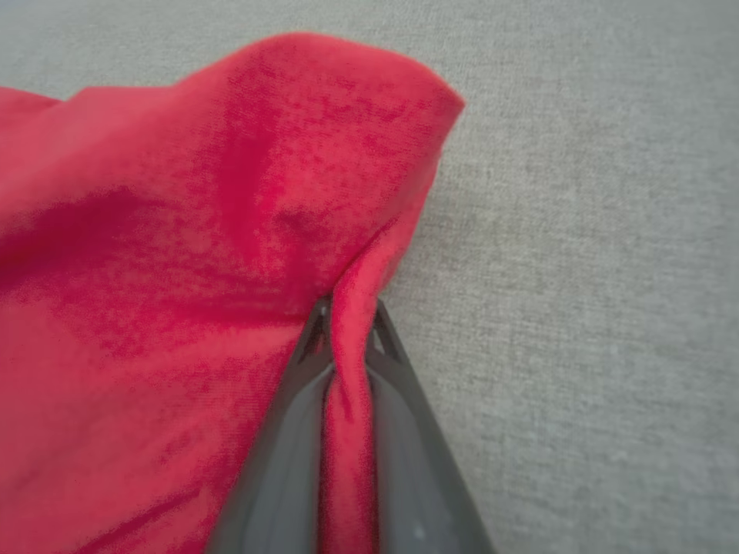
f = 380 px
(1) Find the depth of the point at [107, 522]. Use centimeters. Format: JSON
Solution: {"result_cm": 7}
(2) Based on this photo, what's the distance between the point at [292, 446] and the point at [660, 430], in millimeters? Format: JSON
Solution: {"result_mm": 82}
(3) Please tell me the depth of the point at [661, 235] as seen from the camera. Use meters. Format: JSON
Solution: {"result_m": 0.11}
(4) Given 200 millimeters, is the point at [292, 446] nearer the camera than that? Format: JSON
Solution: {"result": true}
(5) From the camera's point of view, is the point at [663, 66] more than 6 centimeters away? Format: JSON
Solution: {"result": true}
